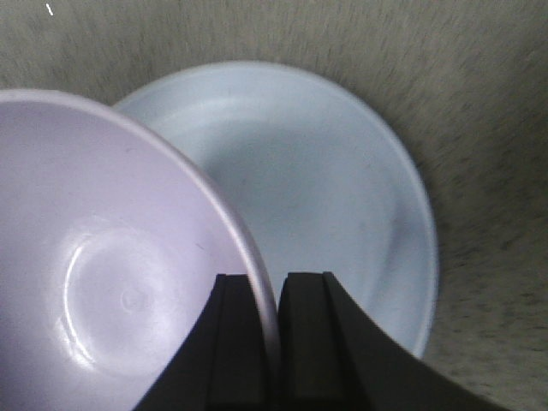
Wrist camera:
Which one is closer up, point 117,395 or point 533,35? Format: JSON
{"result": "point 117,395"}

Which one is closer up, point 233,308 or point 276,92? Format: JSON
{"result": "point 233,308"}

Which one is closer up, point 527,295 or point 263,300? Format: JSON
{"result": "point 263,300"}

From point 263,300, how far is point 233,308, in mm? Format: JSON
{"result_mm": 7}

